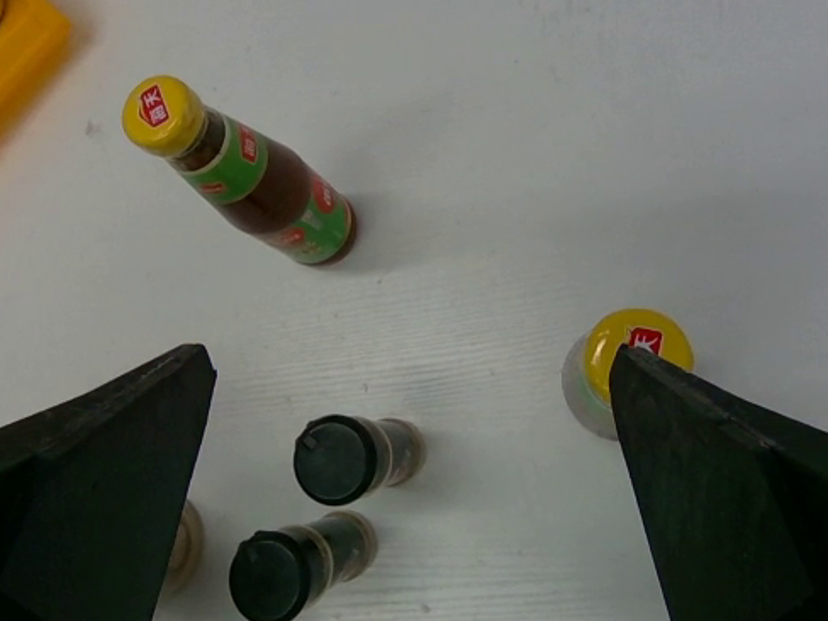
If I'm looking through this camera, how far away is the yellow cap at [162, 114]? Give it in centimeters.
~27.2 cm
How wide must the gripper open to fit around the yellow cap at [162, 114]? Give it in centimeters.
~3.2 cm
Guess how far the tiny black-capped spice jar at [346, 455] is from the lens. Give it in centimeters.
~30.5 cm
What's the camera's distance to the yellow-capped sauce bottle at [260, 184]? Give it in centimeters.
~32.7 cm
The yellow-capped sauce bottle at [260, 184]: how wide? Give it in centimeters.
~4.1 cm
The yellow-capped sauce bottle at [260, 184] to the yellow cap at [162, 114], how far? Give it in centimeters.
~6.6 cm
